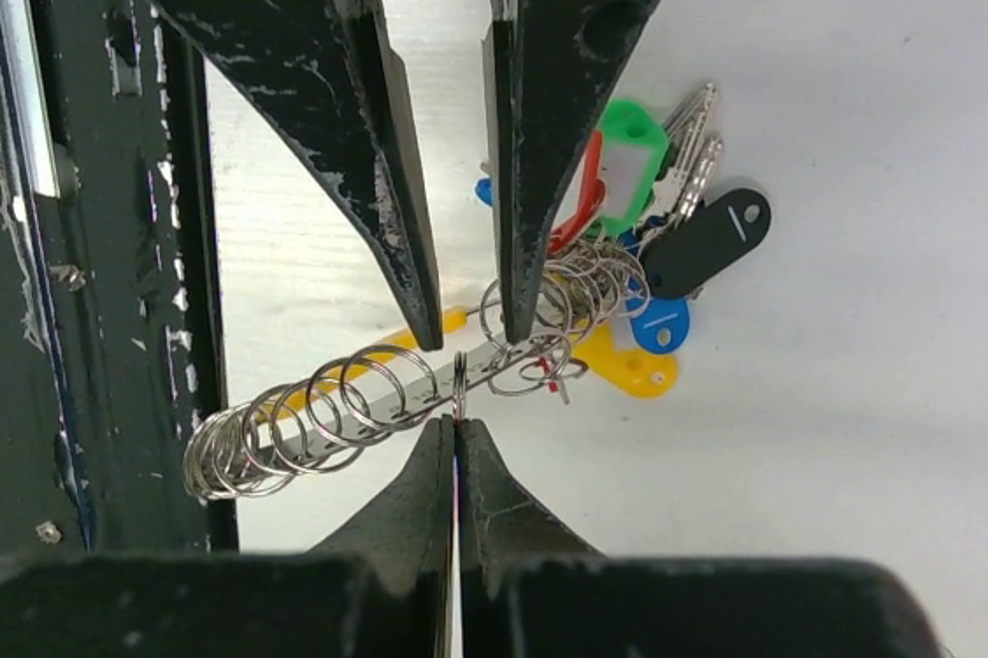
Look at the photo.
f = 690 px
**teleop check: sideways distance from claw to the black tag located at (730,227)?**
That's 8.9 centimetres to the right.

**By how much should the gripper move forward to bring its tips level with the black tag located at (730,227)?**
9.4 centimetres in the pointing direction.

